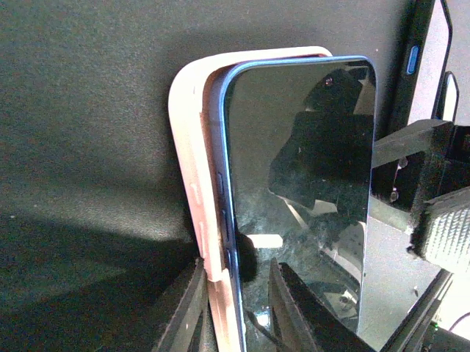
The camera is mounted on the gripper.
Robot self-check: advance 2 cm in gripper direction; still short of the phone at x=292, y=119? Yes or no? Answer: Yes
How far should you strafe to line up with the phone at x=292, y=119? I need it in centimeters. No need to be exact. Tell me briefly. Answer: Roughly 2 cm to the right.
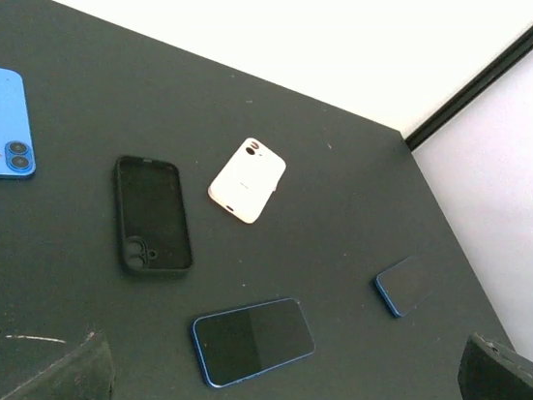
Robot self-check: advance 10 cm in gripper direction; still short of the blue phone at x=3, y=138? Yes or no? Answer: Yes
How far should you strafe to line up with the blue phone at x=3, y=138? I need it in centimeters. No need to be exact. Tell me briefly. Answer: Roughly 29 cm to the left.
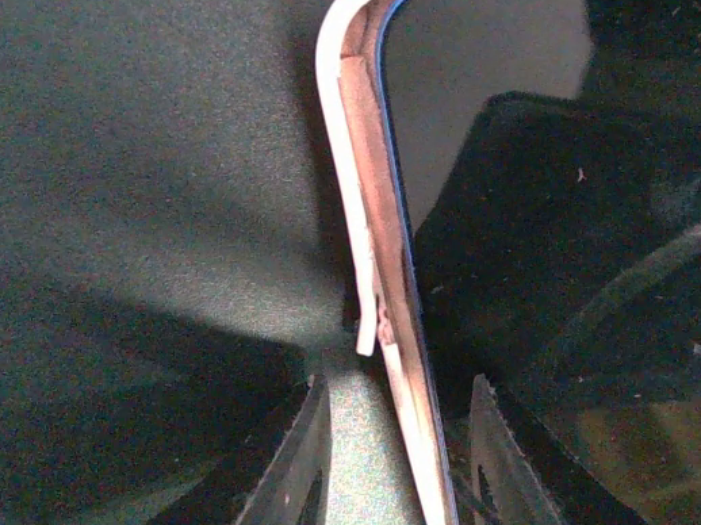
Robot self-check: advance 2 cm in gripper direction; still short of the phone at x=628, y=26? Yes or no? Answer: No
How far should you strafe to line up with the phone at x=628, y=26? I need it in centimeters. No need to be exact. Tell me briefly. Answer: Roughly 3 cm to the right.
